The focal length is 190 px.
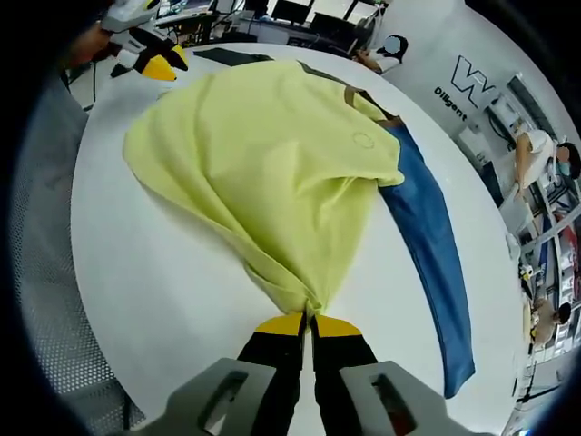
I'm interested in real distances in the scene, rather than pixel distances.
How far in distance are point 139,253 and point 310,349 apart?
140 mm

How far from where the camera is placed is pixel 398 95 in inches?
23.30

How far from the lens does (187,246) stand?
0.386 ft

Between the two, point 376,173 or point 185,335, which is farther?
point 376,173

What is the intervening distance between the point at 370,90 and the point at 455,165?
35.0cm

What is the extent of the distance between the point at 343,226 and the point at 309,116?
0.483 feet

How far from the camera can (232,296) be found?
0.376ft

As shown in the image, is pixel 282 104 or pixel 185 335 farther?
pixel 282 104

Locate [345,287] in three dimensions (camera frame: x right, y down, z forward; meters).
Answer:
(0.034, 0.048, 0.144)

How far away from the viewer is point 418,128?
0.435 m

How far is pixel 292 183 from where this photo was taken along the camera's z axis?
13.9 cm

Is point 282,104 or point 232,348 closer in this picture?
point 232,348

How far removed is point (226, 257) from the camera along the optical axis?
0.410 feet

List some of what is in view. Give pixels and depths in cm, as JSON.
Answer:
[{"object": "white table", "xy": [172, 291], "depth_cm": 10.1}]

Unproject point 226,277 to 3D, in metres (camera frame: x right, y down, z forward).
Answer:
(-0.051, 0.034, 0.119)

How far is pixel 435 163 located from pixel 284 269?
1.406ft

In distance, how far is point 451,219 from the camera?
261 mm

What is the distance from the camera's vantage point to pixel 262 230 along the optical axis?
0.126 m
